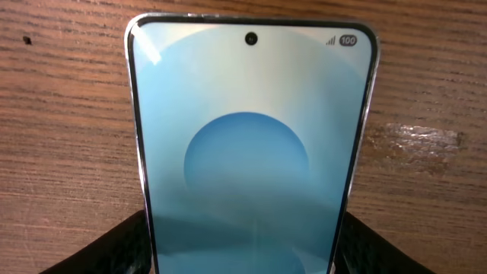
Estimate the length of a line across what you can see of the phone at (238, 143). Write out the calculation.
True size ≈ 7.0 cm
Endpoints: (137, 143), (359, 143)
Size in pixels = 359 - 137 = 222 px
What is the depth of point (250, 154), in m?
0.078
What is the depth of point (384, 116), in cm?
8.4
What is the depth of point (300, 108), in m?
0.073
